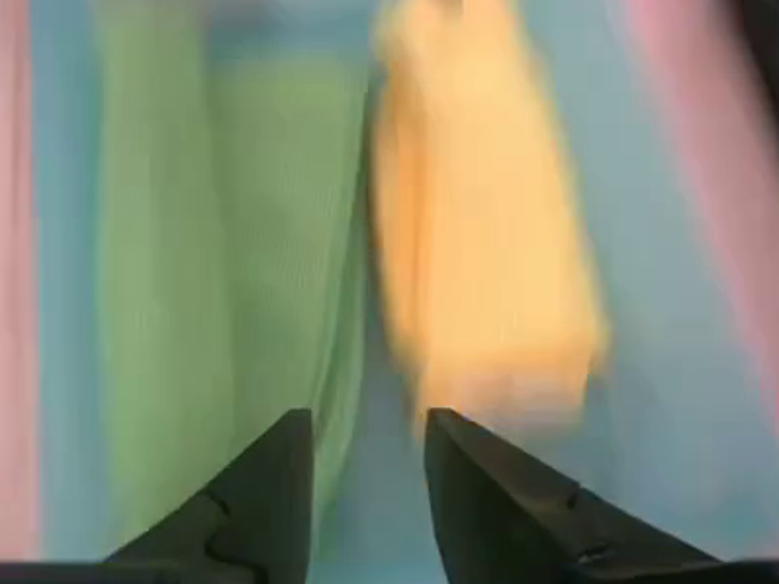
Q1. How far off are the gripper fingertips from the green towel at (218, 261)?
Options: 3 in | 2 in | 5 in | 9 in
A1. 5 in

